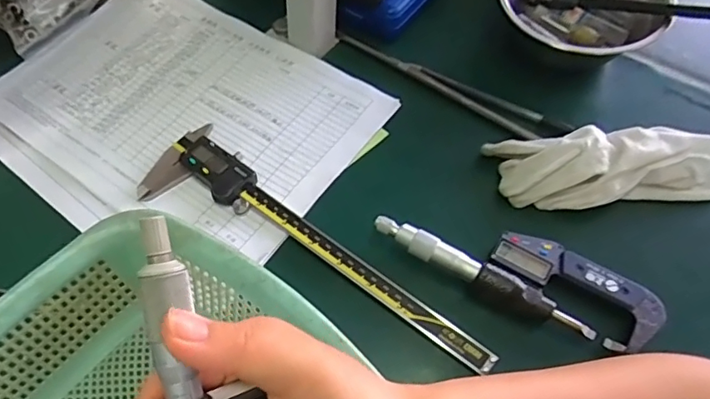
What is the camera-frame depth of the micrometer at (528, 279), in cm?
35.6
